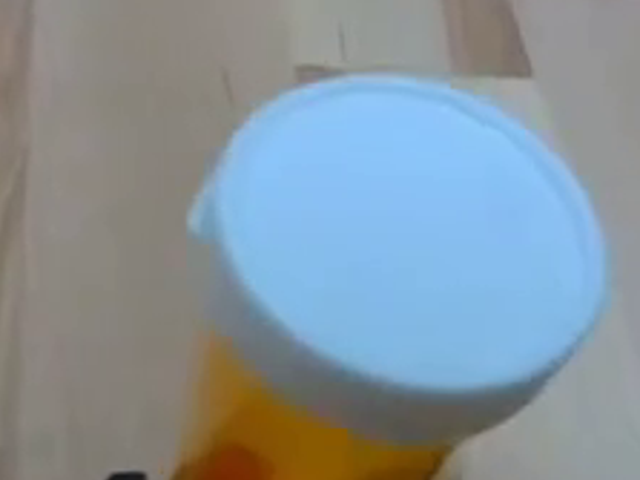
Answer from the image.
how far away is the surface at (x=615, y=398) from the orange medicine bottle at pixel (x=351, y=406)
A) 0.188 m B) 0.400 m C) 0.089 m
C
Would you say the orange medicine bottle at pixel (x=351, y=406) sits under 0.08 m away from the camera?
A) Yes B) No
A
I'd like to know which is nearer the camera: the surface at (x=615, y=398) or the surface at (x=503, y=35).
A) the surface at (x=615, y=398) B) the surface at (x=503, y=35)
A
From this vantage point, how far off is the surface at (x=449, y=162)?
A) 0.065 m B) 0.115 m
A
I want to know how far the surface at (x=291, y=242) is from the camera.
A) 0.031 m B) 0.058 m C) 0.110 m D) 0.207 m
B
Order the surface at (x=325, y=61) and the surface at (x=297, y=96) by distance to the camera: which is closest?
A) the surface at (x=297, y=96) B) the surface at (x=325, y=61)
A
